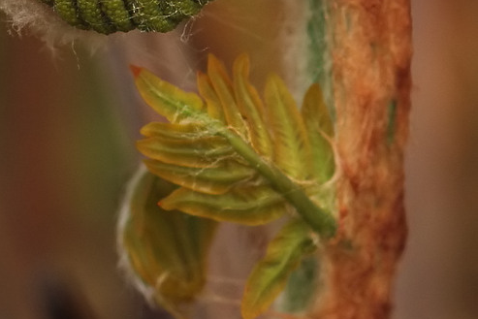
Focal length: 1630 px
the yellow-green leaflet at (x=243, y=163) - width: 15 mm.
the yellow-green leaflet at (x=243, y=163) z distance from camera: 129 mm.
